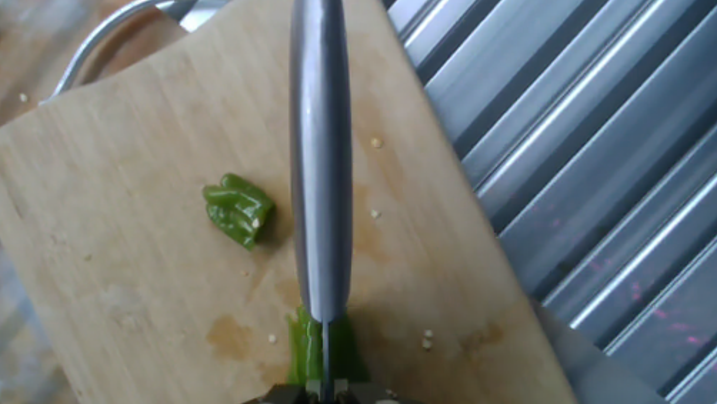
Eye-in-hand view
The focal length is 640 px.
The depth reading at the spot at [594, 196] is 13.0 inches.
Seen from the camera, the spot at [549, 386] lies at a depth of 12.5 inches.
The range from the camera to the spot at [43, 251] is 13.4 inches.
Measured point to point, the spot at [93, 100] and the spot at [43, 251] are 3.3 inches apart.
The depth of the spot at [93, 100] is 13.2 inches.
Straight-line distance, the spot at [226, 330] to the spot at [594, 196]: 7.9 inches.
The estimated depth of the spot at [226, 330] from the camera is 13.1 inches.
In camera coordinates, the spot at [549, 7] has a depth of 12.9 inches.
